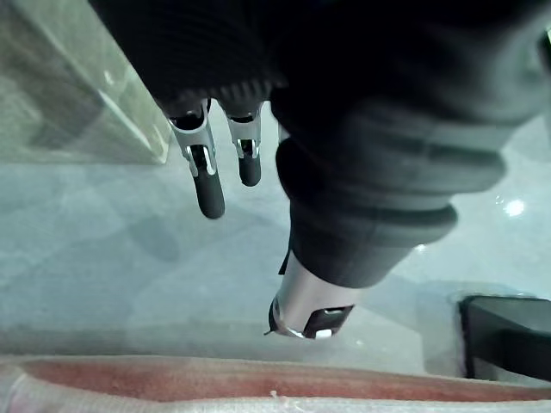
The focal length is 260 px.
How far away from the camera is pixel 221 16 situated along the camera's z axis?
6.2 centimetres

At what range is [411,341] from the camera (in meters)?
0.15

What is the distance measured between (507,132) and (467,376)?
0.496 ft

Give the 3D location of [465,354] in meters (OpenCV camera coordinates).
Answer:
(0.104, 0.078, 0.150)

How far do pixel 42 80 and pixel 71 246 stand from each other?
0.344 ft

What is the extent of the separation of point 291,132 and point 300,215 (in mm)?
22

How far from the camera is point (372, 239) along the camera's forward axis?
65 millimetres

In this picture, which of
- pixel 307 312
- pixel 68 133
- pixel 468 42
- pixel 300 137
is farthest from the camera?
pixel 68 133

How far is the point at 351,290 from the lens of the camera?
0.275 feet

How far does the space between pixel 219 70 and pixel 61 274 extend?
159 millimetres

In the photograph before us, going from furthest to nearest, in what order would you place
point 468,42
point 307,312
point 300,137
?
point 307,312
point 300,137
point 468,42

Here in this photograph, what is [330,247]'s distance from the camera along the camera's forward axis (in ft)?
0.23

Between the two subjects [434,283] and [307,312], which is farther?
[434,283]

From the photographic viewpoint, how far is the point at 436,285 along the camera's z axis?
0.16 metres

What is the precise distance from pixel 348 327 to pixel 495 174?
0.380 feet

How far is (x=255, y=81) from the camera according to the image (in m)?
0.08

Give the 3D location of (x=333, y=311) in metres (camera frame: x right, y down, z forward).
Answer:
(0.018, 0.033, 0.092)

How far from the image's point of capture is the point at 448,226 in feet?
0.23

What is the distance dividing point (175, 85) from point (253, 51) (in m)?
0.03

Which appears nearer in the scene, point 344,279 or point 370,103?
point 370,103

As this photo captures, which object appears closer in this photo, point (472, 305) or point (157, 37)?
point (157, 37)

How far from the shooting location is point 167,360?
85 millimetres

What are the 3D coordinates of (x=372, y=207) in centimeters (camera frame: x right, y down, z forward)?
(2.1, -0.2, 6.1)
